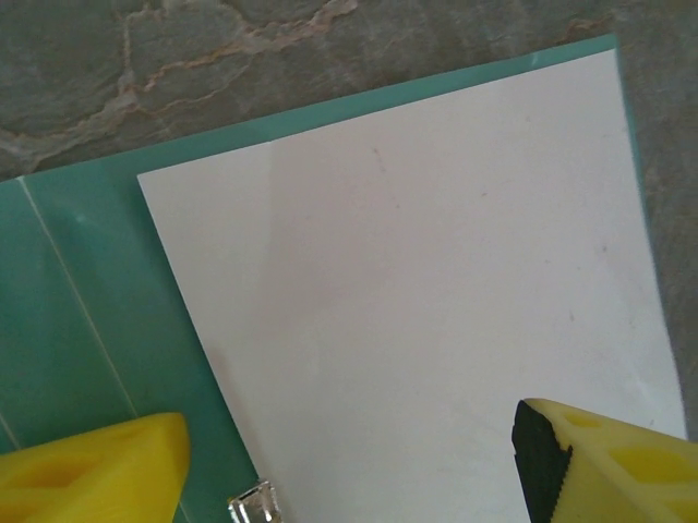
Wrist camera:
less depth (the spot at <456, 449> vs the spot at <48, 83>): The spot at <48, 83>.
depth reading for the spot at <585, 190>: 7.2 inches.
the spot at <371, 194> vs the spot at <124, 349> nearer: The spot at <124, 349>.
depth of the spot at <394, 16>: 5.1 inches.
